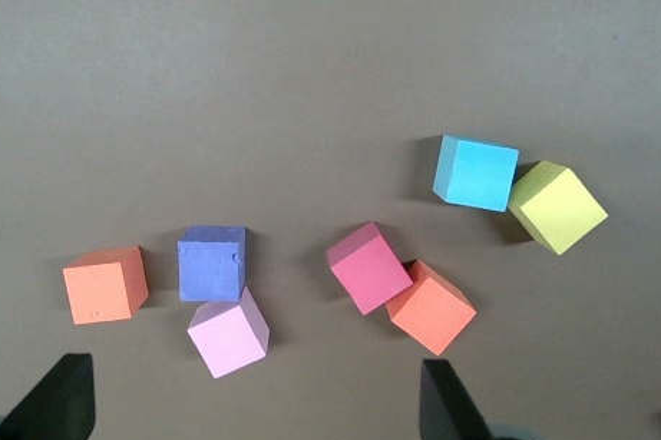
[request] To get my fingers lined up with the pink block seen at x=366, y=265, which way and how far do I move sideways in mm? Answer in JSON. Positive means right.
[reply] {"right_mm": 81}
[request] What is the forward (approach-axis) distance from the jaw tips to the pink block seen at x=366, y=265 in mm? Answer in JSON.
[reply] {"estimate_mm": 375}
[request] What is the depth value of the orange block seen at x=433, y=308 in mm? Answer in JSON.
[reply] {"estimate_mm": 549}
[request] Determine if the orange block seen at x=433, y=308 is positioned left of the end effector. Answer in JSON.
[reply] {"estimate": false}
